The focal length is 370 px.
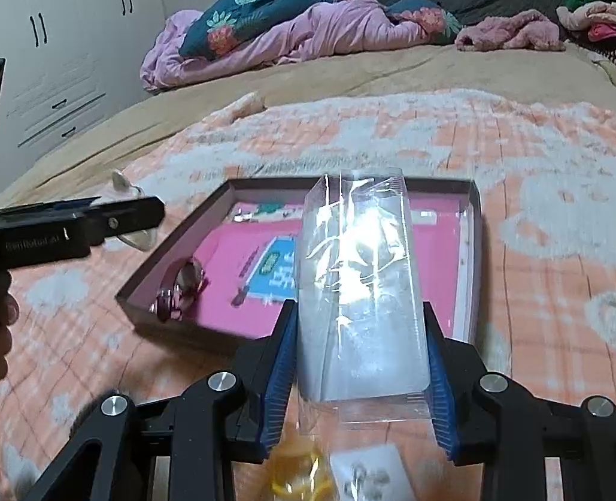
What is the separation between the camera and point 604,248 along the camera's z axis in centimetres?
26.8

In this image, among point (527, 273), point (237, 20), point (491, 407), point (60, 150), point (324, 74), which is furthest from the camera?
point (237, 20)

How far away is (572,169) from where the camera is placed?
0.386 m

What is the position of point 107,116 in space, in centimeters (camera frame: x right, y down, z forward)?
(-148.6, -91.7, 225.2)

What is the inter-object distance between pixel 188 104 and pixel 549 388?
1.274 m

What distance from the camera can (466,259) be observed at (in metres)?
0.312

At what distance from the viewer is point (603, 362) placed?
7.36 inches

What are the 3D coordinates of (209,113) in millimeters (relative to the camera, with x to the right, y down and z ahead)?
(-290, -382, 976)

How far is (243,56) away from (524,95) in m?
1.202

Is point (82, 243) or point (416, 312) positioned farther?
point (82, 243)

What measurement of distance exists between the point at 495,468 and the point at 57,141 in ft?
8.686

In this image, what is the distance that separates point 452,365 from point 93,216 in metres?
0.169

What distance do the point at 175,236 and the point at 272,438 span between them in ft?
1.138

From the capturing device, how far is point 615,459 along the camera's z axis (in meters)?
0.042

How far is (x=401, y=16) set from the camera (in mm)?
1264

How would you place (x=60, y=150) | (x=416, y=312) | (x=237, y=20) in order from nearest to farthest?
(x=416, y=312)
(x=60, y=150)
(x=237, y=20)

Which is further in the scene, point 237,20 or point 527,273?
point 237,20

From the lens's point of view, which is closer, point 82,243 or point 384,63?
point 82,243

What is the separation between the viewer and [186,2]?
2.288 meters

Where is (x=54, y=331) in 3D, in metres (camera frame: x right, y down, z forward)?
(-0.299, 0.098, 0.347)

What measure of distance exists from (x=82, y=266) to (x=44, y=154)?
82.30 inches

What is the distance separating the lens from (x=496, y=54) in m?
1.009

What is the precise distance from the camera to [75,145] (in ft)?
3.804
